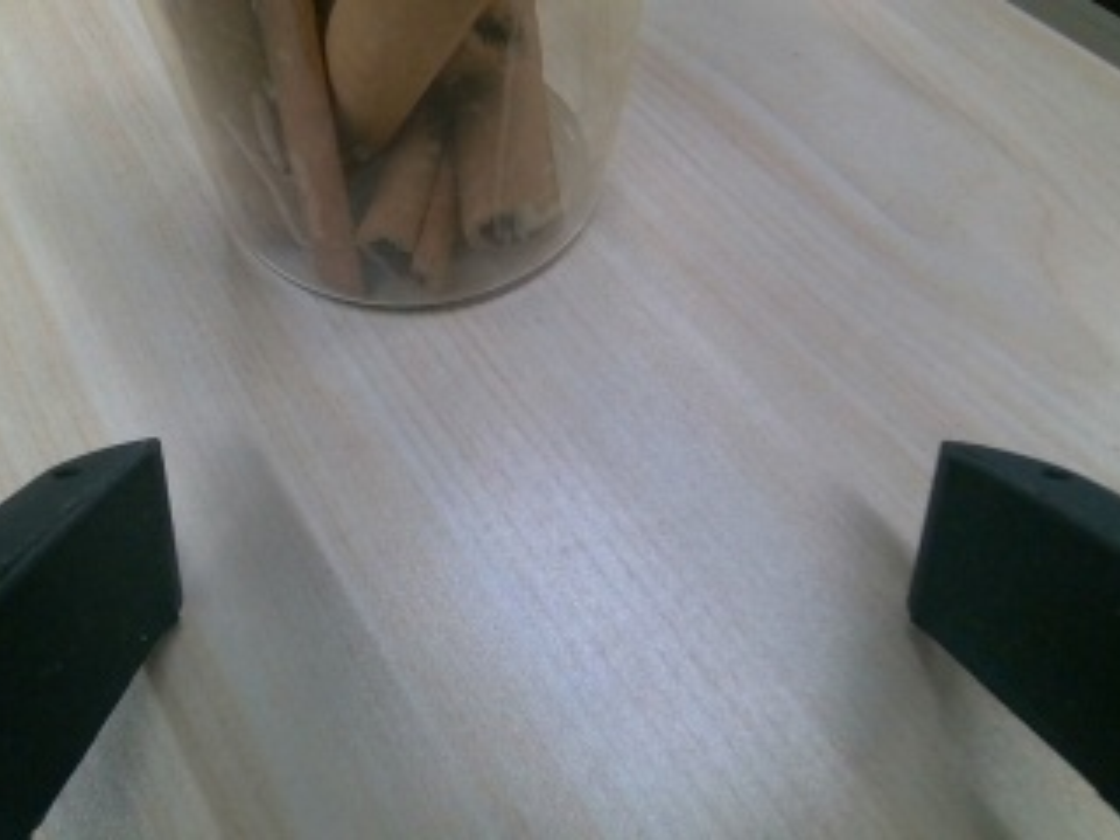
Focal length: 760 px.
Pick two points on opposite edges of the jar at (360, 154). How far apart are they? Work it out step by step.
Physical size ≈ 5.9 cm
Endpoints: (204, 154), (607, 154)
Apparent size = 607 − 204 = 403 px
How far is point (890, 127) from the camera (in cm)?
13.4
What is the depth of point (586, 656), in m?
0.09
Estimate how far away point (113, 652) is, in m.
0.07
